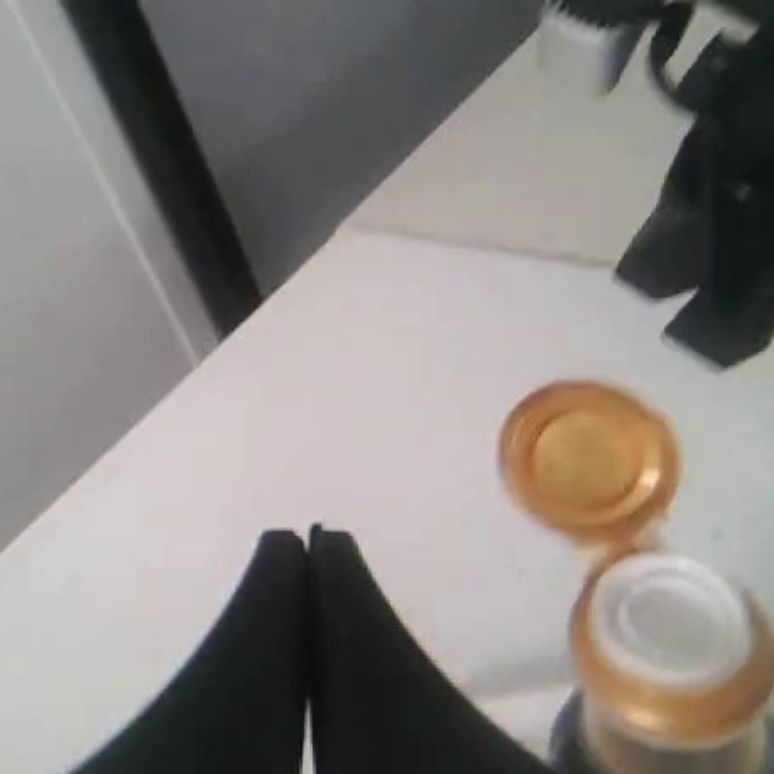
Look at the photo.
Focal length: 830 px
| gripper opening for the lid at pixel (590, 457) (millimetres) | 42 |
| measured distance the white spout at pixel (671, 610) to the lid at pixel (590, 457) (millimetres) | 39 |
